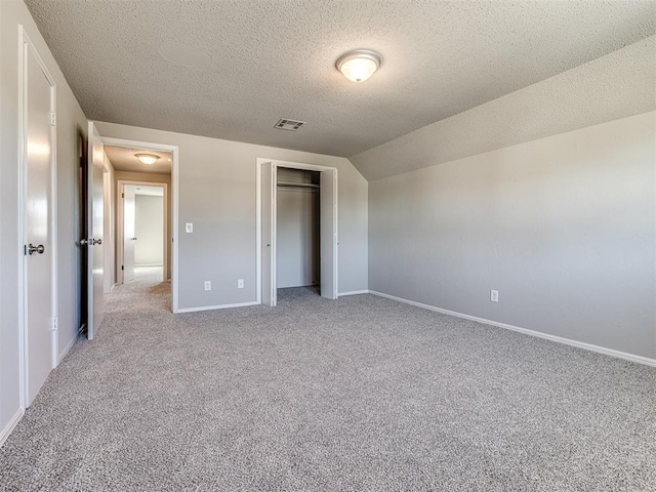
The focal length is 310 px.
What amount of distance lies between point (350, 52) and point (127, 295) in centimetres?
497

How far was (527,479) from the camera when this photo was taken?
1272 millimetres

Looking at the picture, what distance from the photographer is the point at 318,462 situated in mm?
1357

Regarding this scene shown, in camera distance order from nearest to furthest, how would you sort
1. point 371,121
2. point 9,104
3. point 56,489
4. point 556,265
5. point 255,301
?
point 56,489, point 9,104, point 556,265, point 371,121, point 255,301

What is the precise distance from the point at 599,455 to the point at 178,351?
110 inches

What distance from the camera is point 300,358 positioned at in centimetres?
254

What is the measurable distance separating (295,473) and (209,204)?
3.55 meters

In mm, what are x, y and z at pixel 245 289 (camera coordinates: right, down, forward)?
(-1163, 614, 4418)

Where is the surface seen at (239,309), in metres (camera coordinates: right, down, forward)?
(-1.19, 0.84, 4.19)

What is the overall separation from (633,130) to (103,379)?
4.37 m

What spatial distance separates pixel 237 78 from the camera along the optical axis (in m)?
2.56

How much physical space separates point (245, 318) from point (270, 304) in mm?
646

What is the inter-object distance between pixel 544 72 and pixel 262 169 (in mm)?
3337

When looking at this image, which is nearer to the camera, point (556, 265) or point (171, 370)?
point (171, 370)

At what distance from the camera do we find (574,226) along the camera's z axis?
2.84m

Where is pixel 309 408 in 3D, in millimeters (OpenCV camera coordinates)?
(-108, 927, 1789)

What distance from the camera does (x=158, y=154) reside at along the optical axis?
16.1 ft

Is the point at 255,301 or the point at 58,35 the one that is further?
the point at 255,301

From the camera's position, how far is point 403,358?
8.33ft

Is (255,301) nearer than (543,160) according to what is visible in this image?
No

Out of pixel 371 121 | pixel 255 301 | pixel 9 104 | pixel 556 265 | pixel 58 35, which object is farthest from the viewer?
pixel 255 301

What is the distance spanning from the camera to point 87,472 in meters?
1.29

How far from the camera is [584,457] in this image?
1.40m
